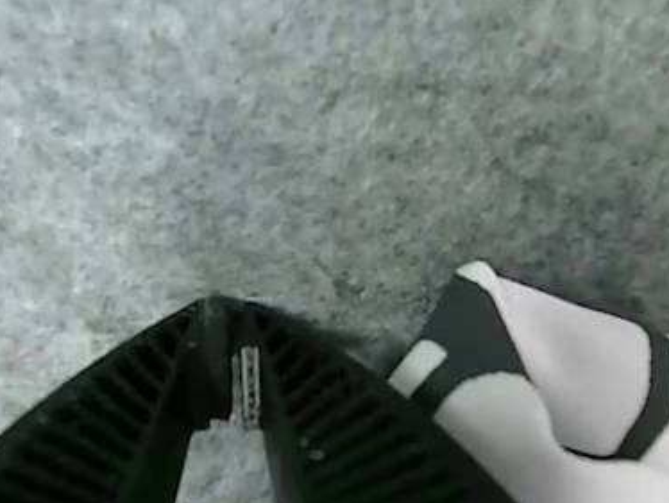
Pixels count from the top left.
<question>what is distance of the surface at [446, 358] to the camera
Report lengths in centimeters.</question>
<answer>10.7 centimeters.</answer>
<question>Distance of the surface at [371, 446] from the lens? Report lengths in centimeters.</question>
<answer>Looks like 9.1 centimeters.</answer>
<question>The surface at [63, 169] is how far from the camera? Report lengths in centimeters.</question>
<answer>10.4 centimeters from the camera.</answer>
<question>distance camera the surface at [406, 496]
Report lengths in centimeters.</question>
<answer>8.5 centimeters, roughly.</answer>
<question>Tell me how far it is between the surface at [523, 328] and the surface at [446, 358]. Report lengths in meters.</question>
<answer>Estimated: 0.011 meters.</answer>
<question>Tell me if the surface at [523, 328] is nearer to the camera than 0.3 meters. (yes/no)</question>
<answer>Yes</answer>
